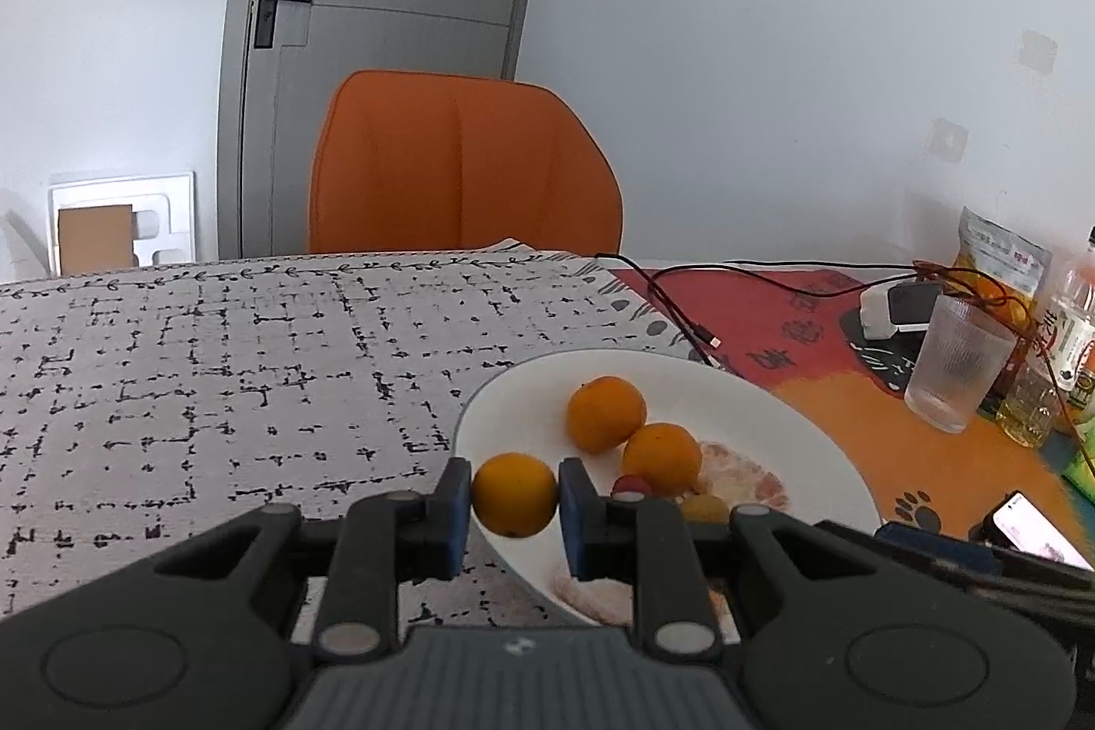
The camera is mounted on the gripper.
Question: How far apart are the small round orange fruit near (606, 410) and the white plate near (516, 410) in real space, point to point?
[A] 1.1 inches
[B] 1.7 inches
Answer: B

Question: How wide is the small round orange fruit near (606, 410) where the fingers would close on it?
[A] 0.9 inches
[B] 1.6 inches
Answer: B

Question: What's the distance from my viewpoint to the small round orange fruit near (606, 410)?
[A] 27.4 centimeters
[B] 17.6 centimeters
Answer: A

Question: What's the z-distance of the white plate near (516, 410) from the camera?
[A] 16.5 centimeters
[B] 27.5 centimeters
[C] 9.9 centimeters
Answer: B

